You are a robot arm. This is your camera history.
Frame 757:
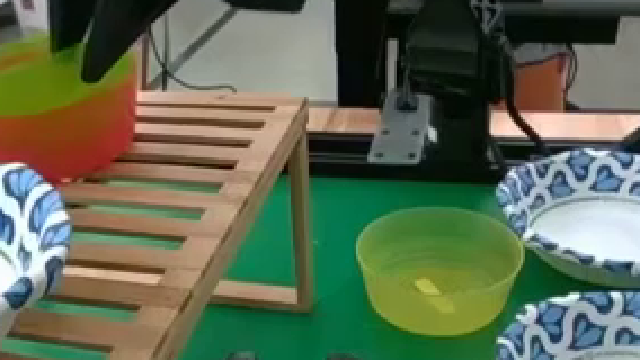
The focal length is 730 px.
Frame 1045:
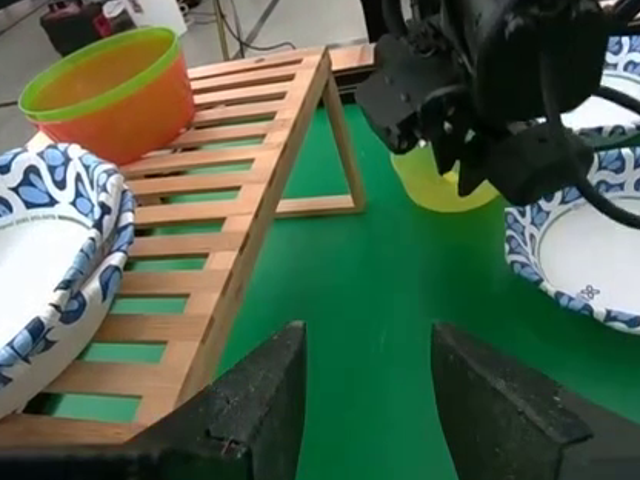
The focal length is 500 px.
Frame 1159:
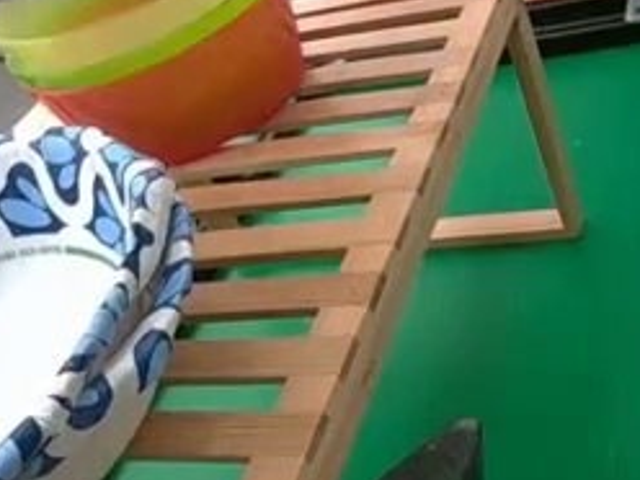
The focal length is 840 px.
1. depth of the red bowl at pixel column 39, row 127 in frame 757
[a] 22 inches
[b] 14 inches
b
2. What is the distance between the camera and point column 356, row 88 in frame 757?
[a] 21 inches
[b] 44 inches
b
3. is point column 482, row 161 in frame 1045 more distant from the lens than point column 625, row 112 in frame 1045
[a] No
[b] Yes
a
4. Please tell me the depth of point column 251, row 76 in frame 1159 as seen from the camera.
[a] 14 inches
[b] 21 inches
a
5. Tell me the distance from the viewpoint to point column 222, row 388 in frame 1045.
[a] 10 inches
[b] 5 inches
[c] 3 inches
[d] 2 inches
c
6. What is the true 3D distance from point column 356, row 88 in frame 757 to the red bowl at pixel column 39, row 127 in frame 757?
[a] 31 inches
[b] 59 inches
a
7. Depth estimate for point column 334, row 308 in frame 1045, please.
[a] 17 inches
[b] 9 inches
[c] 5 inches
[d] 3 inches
a
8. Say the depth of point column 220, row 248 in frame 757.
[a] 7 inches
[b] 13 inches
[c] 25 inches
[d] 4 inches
b
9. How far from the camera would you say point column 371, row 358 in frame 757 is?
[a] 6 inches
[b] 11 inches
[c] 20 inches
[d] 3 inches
c
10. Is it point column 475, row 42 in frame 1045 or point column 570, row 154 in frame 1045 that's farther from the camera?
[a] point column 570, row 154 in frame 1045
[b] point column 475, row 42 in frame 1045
a
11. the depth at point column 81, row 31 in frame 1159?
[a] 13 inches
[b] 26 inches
a
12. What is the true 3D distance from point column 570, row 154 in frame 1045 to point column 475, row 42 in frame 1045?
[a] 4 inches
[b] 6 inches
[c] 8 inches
a
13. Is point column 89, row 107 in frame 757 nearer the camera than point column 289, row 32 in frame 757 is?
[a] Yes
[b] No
a
